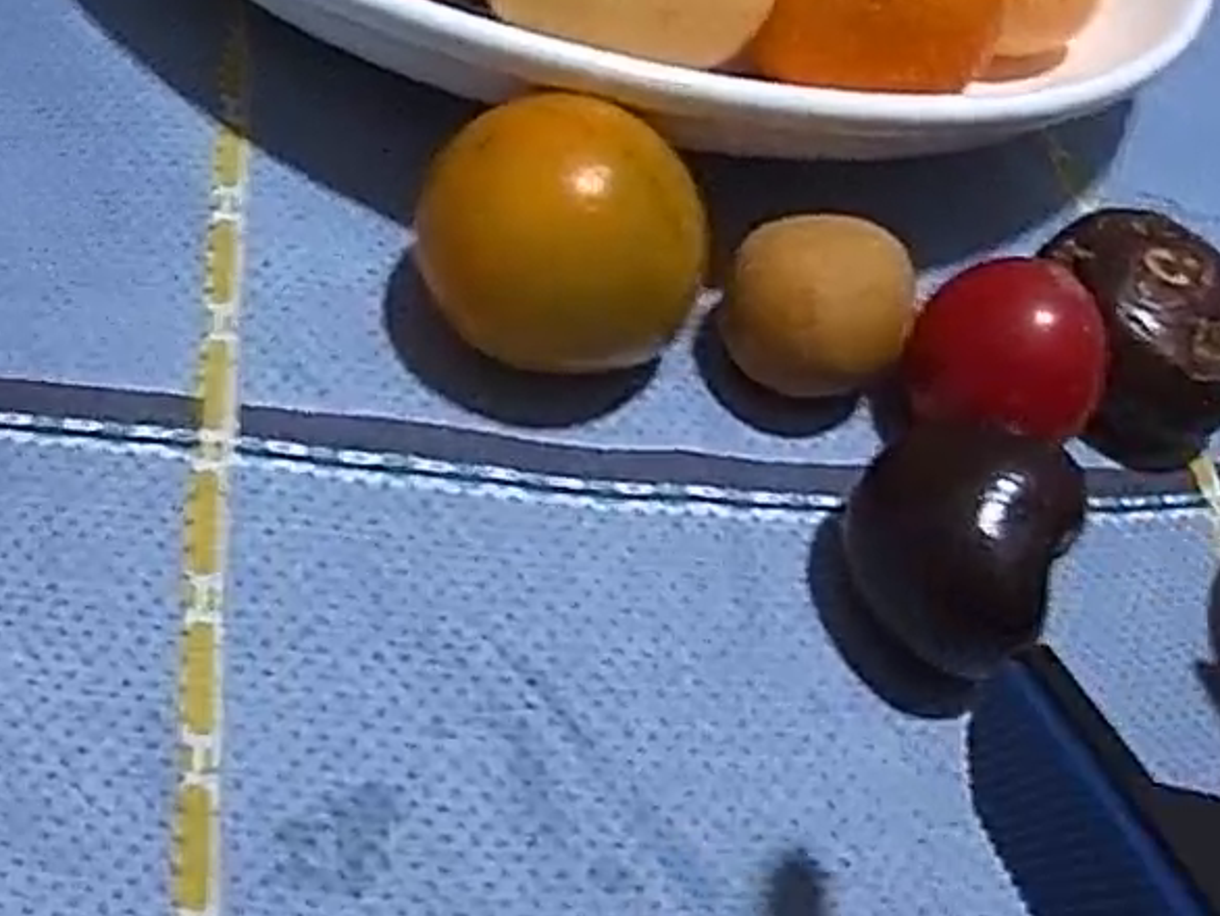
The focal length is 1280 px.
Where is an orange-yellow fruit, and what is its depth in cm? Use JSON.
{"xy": [558, 234], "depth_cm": 15.5}
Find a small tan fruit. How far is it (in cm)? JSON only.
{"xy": [819, 307], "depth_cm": 16.6}
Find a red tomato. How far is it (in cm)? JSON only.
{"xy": [1004, 352], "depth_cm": 16.0}
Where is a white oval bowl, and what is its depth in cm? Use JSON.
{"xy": [1139, 65], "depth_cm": 18.9}
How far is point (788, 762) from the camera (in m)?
0.147
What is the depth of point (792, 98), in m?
0.167
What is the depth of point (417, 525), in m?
0.161
